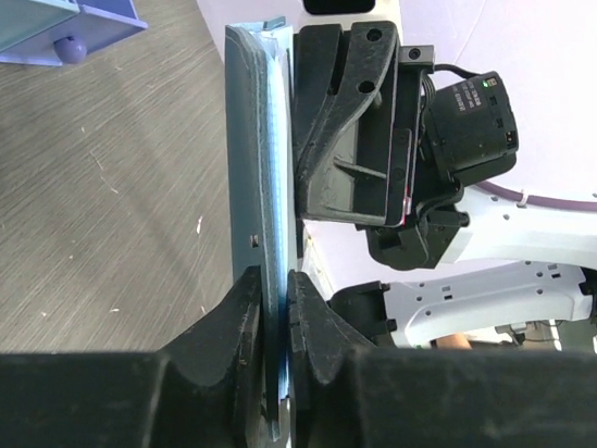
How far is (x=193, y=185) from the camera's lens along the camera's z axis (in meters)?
0.49

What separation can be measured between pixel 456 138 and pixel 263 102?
22.0 centimetres

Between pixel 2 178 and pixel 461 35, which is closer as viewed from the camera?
pixel 2 178

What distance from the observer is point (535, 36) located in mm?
639

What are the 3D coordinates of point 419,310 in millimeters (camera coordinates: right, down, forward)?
(126, 91, 498)

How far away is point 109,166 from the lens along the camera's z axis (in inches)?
14.35

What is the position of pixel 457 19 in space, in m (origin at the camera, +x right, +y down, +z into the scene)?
(0.215, -0.279, 0.640)

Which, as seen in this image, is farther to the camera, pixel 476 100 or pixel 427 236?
pixel 427 236

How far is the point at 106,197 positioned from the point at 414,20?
497 mm

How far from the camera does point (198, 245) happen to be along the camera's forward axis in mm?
468

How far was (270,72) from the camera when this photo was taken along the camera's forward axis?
111mm

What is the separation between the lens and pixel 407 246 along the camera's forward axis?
0.35 meters

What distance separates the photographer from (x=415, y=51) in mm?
246

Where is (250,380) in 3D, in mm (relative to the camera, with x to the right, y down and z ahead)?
(-9, 31, 92)

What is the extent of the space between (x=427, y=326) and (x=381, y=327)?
0.05 meters

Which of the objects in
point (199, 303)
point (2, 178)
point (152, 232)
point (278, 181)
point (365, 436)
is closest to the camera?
point (365, 436)

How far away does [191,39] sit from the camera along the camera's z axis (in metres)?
0.59

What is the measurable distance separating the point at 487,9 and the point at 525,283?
1.252 feet

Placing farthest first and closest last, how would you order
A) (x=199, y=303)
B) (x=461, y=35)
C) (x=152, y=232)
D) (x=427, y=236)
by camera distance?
(x=461, y=35), (x=199, y=303), (x=152, y=232), (x=427, y=236)

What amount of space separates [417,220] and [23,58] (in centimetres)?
29.1

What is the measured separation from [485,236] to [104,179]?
30.1 centimetres

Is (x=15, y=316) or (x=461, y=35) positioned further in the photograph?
(x=461, y=35)

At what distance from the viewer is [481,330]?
1.624 feet
